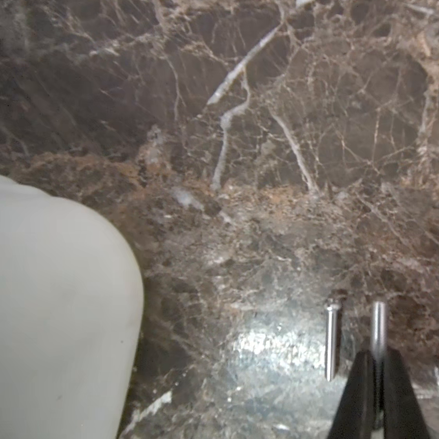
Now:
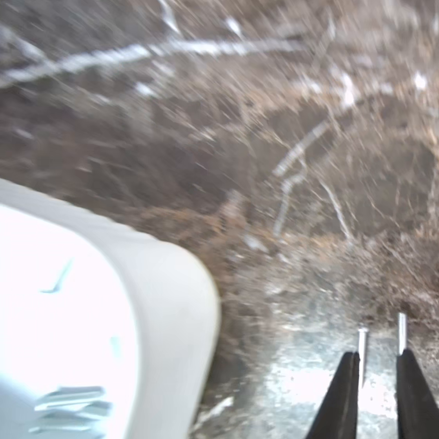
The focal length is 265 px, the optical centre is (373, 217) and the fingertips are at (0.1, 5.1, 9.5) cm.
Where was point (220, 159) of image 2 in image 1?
[131, 84]
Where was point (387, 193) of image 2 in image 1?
[362, 128]
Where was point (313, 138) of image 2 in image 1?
[258, 50]
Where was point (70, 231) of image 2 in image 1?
out of view
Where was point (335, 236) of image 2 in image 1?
[294, 187]
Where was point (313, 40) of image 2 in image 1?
out of view
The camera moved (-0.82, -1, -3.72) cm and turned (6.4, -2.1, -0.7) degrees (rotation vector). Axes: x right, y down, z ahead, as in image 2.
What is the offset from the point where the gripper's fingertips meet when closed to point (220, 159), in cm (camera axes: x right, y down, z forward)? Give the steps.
Match in image 1: (131, 84)
Lens distortion: small
Corrected for the turn = (131, 84) rotated by (-6.4, 2.1, 0.7) degrees = (160, 120)
Shift in x = 160 − 220 = -60 px
Pixels from centre = 160 − 373 = -213 px
Depth = (focal length × move right − pixels from centre × move ahead) ÷ shift = (265 × (-0.82) − (-213) × (-3.72)) ÷ (-60) = (-217.3 − 792.36) ÷ (-60) = -1009.66 ÷ (-60) = 16.8 cm
Right of the camera ≈ -9.7 cm
Down from the camera ≈ -3.4 cm
From the fingertips = (right, down, depth) − fingertips = (-9.7, -3.4, 16.8) − (0.1, 5.1, 9.5) = (-9.8, -8.5, 7.3) cm
Between the fingers? no
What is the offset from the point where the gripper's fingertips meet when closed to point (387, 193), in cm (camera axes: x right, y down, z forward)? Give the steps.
Match in image 1: (362, 128)
Lens distortion: small
Corrected for the turn = (362, 128) rotated by (-6.4, 2.1, 0.7) degrees = (373, 160)
Shift in y = 160 − 193 = -33 px
Pixels from centre = 160 − 217 = -57 px
Depth = (focal length × move down − pixels from centre × move ahead) ÷ shift = (265 × (-1) − (-57) × (-3.72)) ÷ (-33) = (-265 − 212.04) ÷ (-33) = -477.04 ÷ (-33) = 14.5 cm
Right of the camera = (x − centre x) × depth ÷ focal length = (387 − 373) × 14.5 ÷ 265 = 0.8 cm
Down from the camera = (y − centre y) × depth ÷ focal length = (193 − 217) × 14.5 ÷ 265 = -1.3 cm
From the fingertips = (right, down, depth) − fingertips = (0.8, -1.3, 14.5) − (0.1, 5.1, 9.5) = (0.7, -6.4, 5.0) cm
Between the fingers? no
